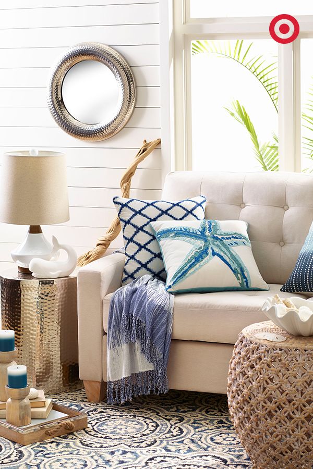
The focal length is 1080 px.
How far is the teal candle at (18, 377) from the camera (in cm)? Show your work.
Edges: (17, 364), (17, 389)
Real span ≈ 8.7 cm
Span in pixels = 389 - 364 = 25 px
Distance = focal length × real span / span in pixels = 1080 × 8.7 / 25 = 375.8 cm
